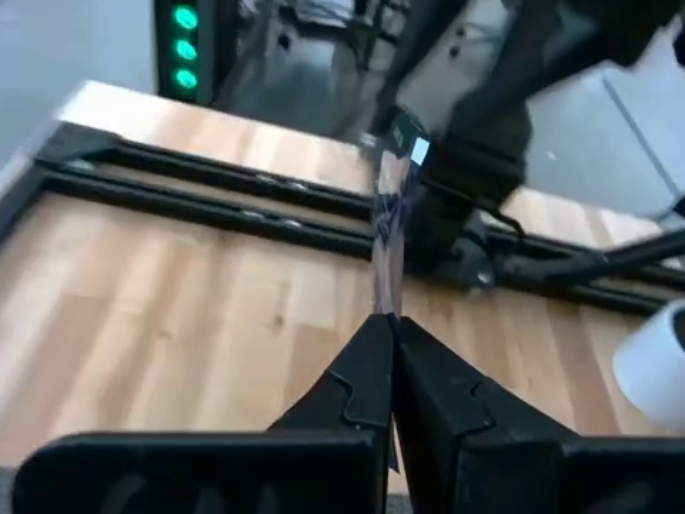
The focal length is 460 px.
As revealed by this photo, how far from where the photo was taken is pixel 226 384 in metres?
0.34

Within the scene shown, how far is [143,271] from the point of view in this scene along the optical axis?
39.1cm

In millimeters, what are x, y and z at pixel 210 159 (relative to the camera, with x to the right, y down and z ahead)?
(-133, -99, 472)

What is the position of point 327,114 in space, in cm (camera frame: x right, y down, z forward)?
(-6.1, -58.6, 191.7)

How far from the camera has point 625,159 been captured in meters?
2.40

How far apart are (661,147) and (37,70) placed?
306.9 centimetres

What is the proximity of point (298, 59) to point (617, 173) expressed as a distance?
167.0 centimetres

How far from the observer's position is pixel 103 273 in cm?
38.1

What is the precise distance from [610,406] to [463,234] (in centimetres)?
20.5

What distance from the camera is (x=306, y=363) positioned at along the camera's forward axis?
0.37 meters

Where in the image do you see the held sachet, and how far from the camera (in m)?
[390, 214], 0.106 m

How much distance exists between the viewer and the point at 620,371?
0.43m

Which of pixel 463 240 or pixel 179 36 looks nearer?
pixel 463 240

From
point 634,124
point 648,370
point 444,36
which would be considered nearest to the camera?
point 444,36

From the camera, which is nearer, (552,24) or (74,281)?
(552,24)

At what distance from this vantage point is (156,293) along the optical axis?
38.0cm

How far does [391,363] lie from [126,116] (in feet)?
1.69

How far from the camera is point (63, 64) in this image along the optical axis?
1.93 metres
